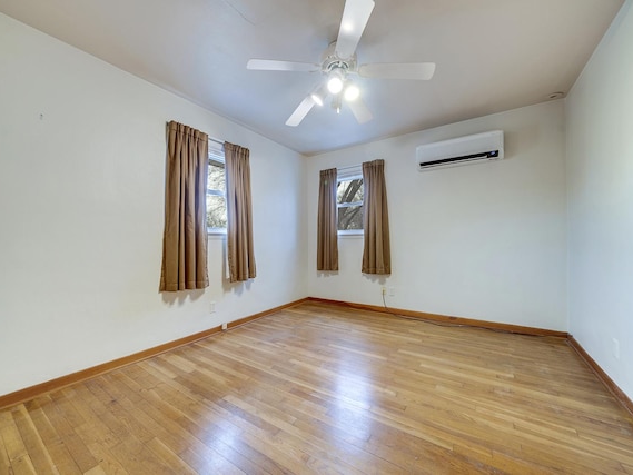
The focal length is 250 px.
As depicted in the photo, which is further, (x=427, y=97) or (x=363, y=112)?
(x=427, y=97)

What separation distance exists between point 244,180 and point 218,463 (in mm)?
2828

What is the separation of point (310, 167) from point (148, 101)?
2675 mm

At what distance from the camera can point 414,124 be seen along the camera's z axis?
3342 millimetres

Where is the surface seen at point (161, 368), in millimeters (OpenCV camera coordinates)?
(-1335, 1126, 2120)

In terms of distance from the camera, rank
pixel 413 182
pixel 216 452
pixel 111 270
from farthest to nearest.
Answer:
pixel 413 182 > pixel 111 270 > pixel 216 452

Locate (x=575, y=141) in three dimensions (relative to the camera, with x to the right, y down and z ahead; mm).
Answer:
(2491, -924, 2536)

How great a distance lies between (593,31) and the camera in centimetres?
189

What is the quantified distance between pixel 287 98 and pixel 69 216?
7.17ft

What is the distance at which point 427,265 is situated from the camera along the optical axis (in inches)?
140

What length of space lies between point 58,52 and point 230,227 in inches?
78.5

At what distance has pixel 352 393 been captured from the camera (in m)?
1.80

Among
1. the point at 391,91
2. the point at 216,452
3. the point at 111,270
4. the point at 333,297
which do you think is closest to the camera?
the point at 216,452

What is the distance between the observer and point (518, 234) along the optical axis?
3023mm

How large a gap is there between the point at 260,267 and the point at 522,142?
11.7ft

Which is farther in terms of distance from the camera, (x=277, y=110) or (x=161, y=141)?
(x=277, y=110)

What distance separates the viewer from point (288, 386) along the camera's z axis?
73.7 inches

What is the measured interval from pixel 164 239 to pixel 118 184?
2.02 feet

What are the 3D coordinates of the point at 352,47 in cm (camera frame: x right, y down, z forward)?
(21, -118, 158)

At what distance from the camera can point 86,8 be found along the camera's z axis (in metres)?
1.59

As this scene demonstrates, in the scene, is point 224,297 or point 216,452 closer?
point 216,452

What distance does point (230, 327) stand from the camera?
10.2 ft

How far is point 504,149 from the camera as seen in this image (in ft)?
10.1
